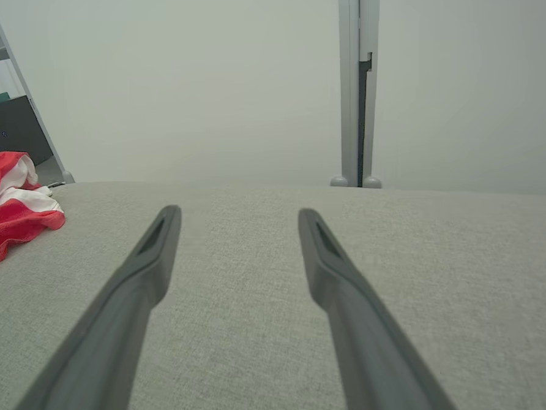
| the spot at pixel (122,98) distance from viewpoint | 78.9 cm |
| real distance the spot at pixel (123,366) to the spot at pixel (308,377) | 16.4 cm |
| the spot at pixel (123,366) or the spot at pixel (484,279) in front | the spot at pixel (123,366) |
